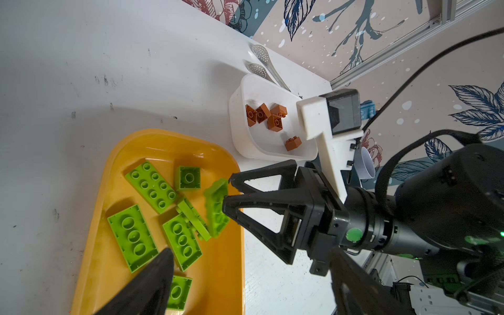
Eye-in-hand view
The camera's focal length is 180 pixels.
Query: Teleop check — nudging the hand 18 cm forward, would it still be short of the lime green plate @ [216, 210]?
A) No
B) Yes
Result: A) No
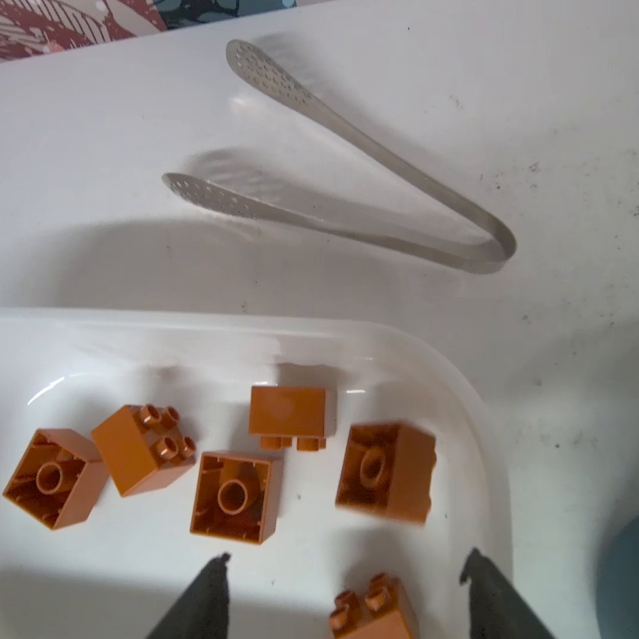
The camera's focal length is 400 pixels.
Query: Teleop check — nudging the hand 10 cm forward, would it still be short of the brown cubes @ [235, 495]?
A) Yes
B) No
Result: B) No
